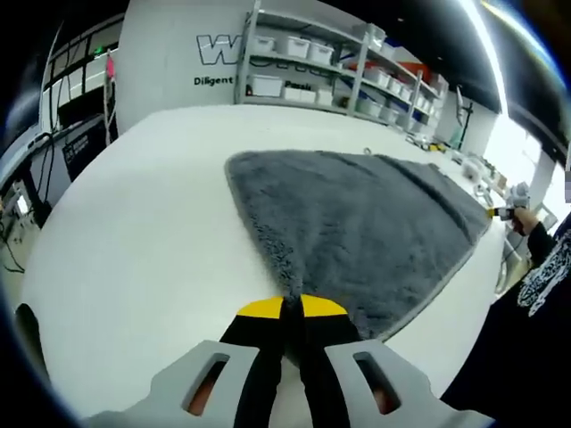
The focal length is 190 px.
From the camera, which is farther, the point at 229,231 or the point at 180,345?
the point at 229,231

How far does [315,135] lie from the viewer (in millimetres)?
500

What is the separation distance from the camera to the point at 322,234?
0.602 ft

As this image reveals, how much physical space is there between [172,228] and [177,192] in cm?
6.7

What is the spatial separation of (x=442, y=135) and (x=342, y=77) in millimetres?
3484

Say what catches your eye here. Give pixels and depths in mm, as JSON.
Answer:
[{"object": "white desk", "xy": [134, 241], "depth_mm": 133}, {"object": "grey towel", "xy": [366, 232], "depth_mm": 198}]

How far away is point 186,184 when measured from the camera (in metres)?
0.221

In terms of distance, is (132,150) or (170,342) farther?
(132,150)

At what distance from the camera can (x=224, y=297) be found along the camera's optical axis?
11.8 cm

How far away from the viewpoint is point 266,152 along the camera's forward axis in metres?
0.332

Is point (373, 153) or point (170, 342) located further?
point (373, 153)

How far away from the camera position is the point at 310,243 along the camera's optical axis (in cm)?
17.1

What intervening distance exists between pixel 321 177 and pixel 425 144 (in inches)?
43.28

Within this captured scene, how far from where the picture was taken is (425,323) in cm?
11.3

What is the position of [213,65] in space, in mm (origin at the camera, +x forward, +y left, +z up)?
(1725, 966, 1898)

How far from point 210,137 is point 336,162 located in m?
0.283

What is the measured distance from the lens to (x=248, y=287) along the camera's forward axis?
0.421 ft

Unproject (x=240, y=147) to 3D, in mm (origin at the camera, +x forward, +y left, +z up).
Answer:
(345, 95, 129)
